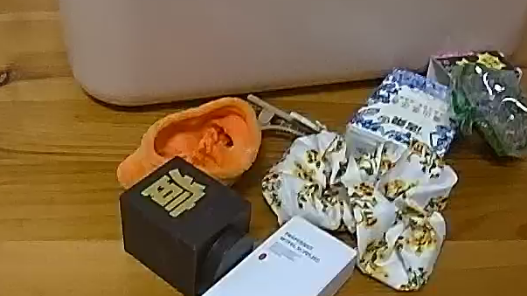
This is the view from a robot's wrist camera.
**Question:** If the two objects switched spots, which would shift left in the camera's view, the floral scrunchie at pixel (375, 197) or the dark cube at pixel (184, 225)?
**Answer:** the floral scrunchie

**Question:** Suppose a straight sweep across the picture passes the green packet at pixel (497, 100) and then the dark cube at pixel (184, 225). Does it end on the right or left side?
**Answer:** left

**Question:** In a left-right mirrored copy of the photo, which side of the floral scrunchie at pixel (375, 197) is the green packet at pixel (497, 100) on, right or left?
**Answer:** left

**Question:** The blue-patterned box at pixel (403, 110) gets reached by a sideways scan starting at the image centre if the scan goes which way, right or left?
**Answer:** right

